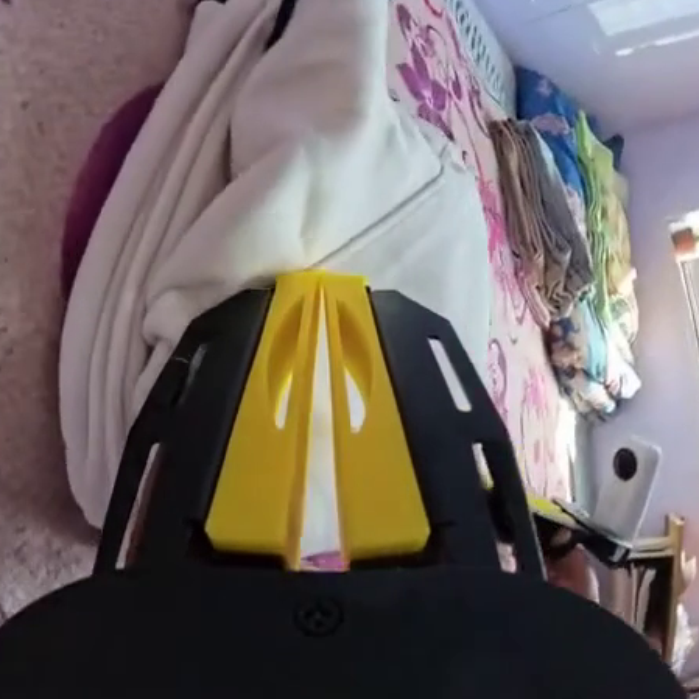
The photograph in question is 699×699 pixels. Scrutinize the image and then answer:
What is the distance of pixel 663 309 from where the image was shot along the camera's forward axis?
142.2 centimetres

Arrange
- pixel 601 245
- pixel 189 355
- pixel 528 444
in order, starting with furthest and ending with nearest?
1. pixel 601 245
2. pixel 528 444
3. pixel 189 355

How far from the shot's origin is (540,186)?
0.810 meters

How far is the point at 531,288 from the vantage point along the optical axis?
2.708 ft

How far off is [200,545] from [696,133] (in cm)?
227.6

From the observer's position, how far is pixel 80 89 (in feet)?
0.393

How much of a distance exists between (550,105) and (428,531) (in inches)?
63.42

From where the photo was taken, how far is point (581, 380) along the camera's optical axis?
1.057 metres

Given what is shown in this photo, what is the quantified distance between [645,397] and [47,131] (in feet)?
5.783

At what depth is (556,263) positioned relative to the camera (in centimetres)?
77.0

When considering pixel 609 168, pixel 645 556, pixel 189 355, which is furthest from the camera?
pixel 609 168

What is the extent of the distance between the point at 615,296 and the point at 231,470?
4.454 ft

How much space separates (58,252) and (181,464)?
3.52 inches

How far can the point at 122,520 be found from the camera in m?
0.067

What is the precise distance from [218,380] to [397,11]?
565 millimetres

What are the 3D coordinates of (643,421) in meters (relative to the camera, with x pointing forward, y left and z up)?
(1.382, -1.055, -0.293)

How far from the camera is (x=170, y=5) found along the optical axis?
0.522 feet

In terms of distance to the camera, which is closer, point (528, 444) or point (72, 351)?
point (72, 351)

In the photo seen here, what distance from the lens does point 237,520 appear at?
0.223 ft

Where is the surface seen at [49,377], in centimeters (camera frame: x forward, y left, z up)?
(11.2, 8.8, -1.1)

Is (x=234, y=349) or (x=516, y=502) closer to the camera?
(x=516, y=502)

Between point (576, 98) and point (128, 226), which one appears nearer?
point (128, 226)

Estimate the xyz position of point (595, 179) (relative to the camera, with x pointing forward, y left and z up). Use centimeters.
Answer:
(122.7, -81.5, 52.3)
